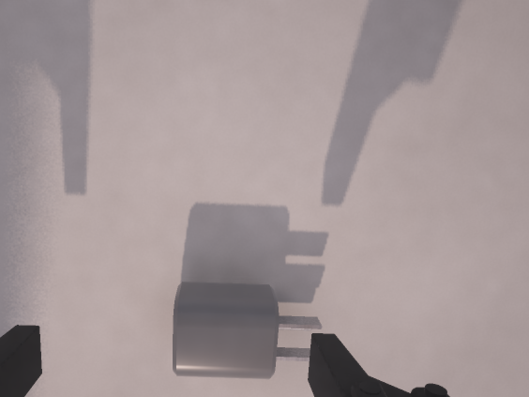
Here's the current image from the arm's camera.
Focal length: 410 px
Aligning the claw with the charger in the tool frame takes 18mm right and 2mm up.
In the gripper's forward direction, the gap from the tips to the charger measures 11mm.
